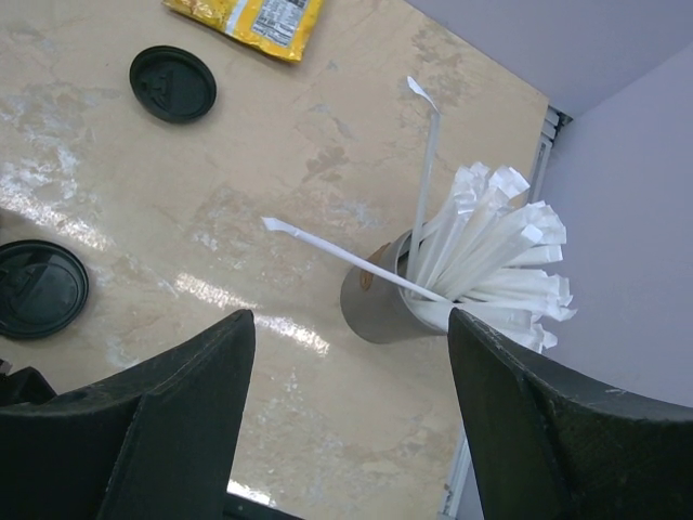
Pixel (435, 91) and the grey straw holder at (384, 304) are thirty-nine centimetres apart.
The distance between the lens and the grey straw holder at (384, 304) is forty centimetres.
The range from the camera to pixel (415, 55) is sixty-three centimetres.
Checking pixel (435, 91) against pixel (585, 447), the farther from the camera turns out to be pixel (435, 91).
